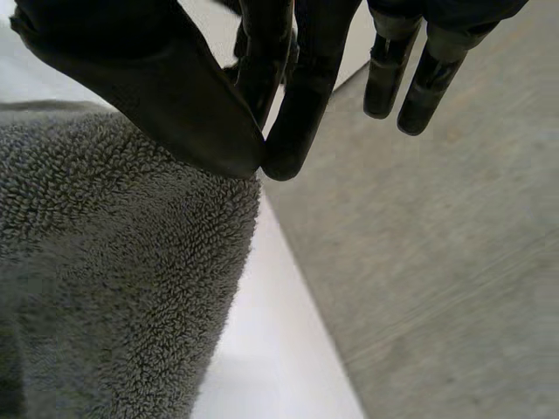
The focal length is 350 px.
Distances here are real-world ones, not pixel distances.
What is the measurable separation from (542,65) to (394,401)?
0.644 metres

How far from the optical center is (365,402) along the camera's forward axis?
578 mm

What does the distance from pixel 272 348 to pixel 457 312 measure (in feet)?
1.004

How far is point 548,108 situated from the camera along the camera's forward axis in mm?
584

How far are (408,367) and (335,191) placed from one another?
0.381m

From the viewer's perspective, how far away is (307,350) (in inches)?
22.17

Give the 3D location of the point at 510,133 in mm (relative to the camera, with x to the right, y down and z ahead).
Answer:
(416, -131, 605)

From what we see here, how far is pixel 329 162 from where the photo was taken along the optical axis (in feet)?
2.709

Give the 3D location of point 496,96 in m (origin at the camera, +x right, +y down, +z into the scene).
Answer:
(0.417, -0.209, 0.645)

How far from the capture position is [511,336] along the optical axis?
497mm

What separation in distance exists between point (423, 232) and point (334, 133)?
0.343m

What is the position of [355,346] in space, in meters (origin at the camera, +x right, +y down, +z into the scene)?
(0.145, 0.256, 0.624)

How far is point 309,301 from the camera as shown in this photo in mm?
692

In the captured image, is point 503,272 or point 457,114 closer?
point 503,272

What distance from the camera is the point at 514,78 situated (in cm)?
63.8

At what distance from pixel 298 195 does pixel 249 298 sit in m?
0.372

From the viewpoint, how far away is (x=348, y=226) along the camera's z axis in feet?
2.387

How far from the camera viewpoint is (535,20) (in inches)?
25.89

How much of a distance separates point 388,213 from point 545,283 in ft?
0.895

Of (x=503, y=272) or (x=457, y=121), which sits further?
(x=457, y=121)
